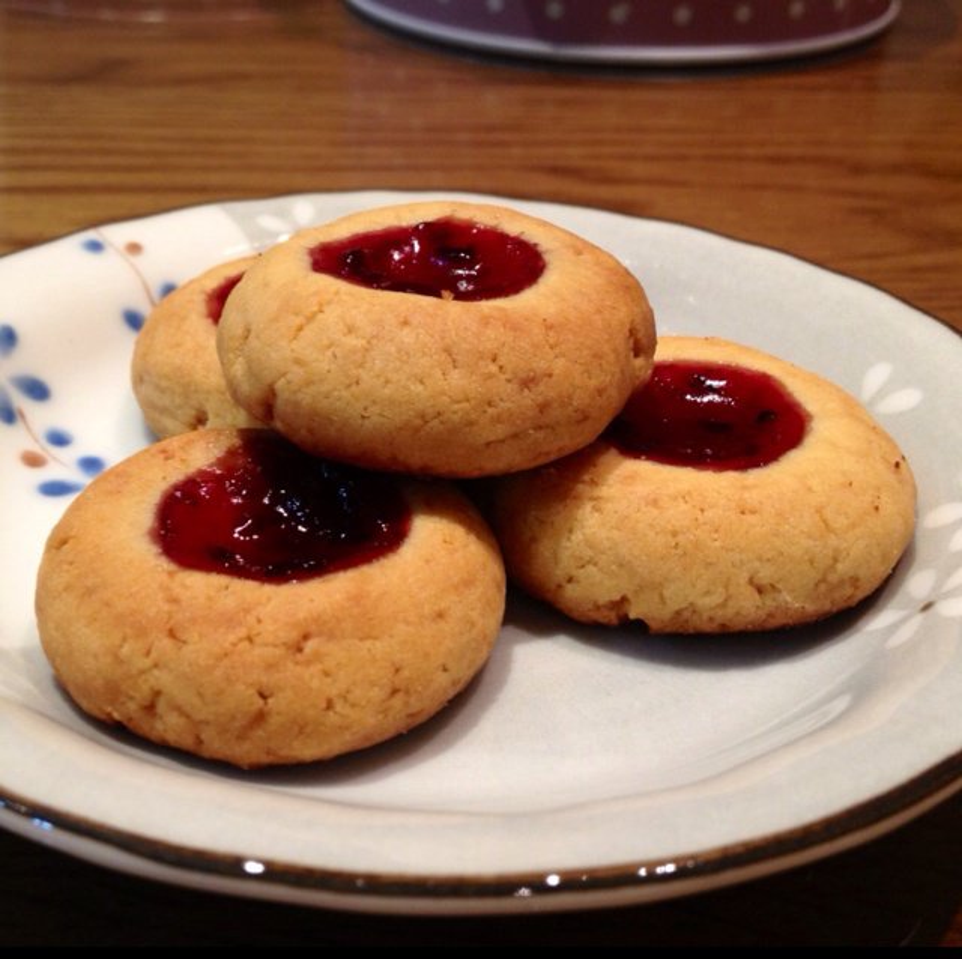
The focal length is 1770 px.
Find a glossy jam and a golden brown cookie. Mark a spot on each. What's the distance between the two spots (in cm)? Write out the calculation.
Glossy jam: at (280, 513), depth ≈ 19.2 cm
Golden brown cookie: at (266, 597), depth ≈ 18.0 cm
Gap across the image ≈ 0.8 cm
Depth gap = 19.2 - 18.0 = 1.2 cm
Straight-line distance = √(gap across the image² + depth gap²) = √(0.8² + 1.2²) = 1.4 cm
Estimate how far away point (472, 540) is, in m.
0.195
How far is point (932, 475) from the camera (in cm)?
21.9
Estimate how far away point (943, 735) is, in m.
0.169
